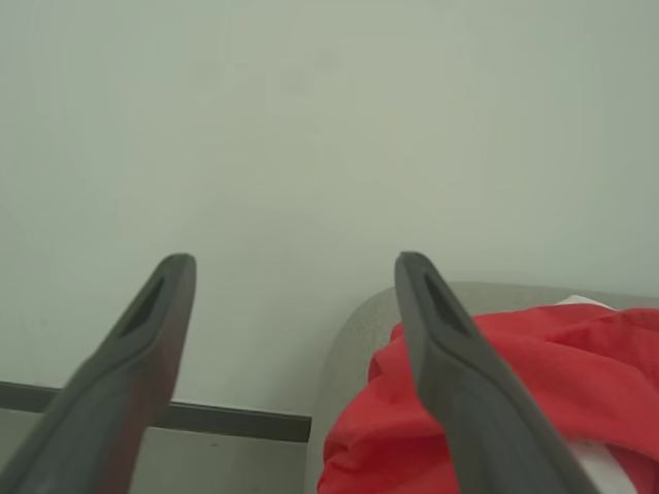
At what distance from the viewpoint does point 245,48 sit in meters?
0.46

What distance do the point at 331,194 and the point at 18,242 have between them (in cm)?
37.2

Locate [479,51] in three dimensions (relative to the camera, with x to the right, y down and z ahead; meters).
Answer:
(0.126, -0.168, 0.442)

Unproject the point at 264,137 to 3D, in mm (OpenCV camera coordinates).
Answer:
(-66, -107, 495)

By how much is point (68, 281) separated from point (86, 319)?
0.06 meters

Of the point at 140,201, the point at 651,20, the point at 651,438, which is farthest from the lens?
the point at 140,201

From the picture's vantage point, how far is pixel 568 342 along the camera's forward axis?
0.22m

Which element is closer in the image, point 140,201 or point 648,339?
point 648,339

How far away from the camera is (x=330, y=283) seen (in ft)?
1.89

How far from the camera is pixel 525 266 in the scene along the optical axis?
21.42 inches

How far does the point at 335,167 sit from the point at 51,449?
0.46 metres

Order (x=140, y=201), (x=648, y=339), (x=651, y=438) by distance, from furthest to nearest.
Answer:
1. (x=140, y=201)
2. (x=648, y=339)
3. (x=651, y=438)

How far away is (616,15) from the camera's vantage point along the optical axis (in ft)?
1.38

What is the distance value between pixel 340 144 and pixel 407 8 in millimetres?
131

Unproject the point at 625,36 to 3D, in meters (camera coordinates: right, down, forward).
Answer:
(0.243, -0.174, 0.427)

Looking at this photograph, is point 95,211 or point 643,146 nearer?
point 643,146

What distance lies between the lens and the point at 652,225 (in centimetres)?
51.0

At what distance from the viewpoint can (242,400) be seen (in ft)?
2.23

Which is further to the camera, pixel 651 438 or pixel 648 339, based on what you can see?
pixel 648 339

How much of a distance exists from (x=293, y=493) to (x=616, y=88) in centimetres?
58.0

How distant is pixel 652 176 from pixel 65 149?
1.891 feet

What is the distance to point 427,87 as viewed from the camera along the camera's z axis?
1.510 ft

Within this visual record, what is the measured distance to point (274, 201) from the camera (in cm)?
53.0
